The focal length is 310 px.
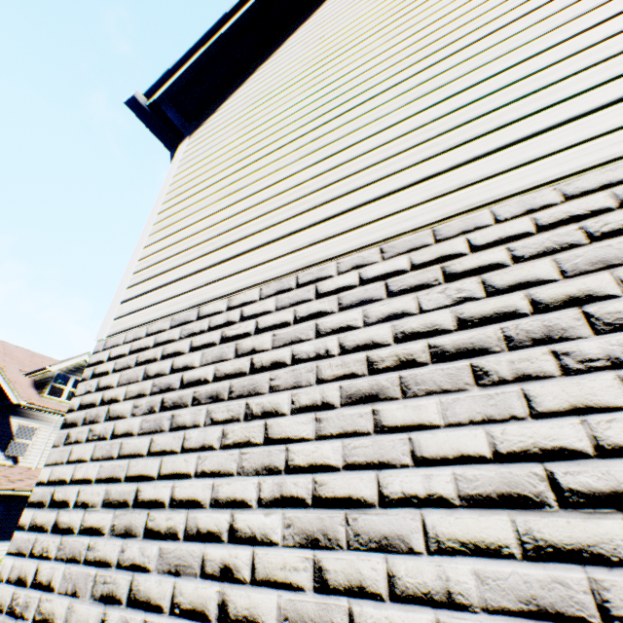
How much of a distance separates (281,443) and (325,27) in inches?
186

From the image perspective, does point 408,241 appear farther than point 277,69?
No

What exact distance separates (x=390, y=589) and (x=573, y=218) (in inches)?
57.5

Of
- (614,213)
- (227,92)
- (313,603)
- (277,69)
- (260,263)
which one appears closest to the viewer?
(313,603)

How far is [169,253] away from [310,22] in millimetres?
3882

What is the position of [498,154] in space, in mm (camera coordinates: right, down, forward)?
(935, -784, 1554)

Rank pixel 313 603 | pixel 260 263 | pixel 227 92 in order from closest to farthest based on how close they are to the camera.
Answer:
1. pixel 313 603
2. pixel 260 263
3. pixel 227 92

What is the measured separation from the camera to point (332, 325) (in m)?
1.52

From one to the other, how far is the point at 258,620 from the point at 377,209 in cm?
186

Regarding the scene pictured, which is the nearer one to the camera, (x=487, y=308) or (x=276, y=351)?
(x=487, y=308)

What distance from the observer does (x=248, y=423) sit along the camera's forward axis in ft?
4.83

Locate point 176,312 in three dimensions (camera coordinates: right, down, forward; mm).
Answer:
(-970, 11, 2242)

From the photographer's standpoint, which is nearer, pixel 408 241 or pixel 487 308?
pixel 487 308

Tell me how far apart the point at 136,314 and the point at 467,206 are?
2442 mm

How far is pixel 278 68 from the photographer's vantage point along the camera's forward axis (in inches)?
153

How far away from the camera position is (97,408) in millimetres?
2125

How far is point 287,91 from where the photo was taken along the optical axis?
11.0 feet

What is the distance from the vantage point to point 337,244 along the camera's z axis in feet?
5.87

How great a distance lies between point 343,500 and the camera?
1.11m

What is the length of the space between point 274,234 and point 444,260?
1166 mm

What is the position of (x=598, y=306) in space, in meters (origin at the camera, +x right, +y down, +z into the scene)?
(0.95, -0.02, 1.04)

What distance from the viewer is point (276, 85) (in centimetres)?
362

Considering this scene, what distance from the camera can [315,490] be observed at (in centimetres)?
118
